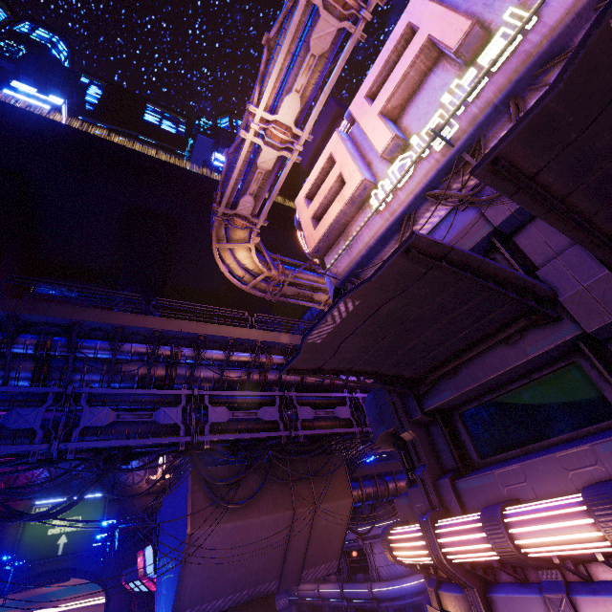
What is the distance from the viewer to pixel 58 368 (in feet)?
42.7

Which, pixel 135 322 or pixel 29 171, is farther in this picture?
pixel 29 171

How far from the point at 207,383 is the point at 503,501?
13.5 meters

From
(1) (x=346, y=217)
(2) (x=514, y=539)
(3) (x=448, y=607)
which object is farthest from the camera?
(1) (x=346, y=217)

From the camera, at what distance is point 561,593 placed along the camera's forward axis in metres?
5.31

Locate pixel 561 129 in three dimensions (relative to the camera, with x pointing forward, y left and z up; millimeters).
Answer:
(3229, -2699, 1861)

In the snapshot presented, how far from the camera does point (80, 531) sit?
3466 centimetres

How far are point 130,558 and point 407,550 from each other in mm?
36119

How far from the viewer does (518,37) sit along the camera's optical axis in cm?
647

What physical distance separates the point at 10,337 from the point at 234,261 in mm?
11052

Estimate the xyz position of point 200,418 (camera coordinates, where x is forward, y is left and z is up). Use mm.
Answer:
(14914, 5150, -5476)

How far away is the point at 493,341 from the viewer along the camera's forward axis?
22.2ft

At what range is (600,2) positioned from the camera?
19.0ft

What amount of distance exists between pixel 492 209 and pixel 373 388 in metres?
5.97

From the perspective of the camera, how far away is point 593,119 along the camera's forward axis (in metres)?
3.22

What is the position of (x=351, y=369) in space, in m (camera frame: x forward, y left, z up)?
(7.34, -1.09, -1.53)

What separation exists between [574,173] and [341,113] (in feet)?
58.0

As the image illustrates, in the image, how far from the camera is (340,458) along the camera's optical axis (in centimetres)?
2073

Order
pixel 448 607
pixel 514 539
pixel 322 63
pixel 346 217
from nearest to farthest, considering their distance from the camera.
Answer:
pixel 514 539, pixel 448 607, pixel 346 217, pixel 322 63

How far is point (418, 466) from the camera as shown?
7988mm

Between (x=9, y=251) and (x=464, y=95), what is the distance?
7110 cm

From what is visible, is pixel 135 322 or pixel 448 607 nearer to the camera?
pixel 448 607
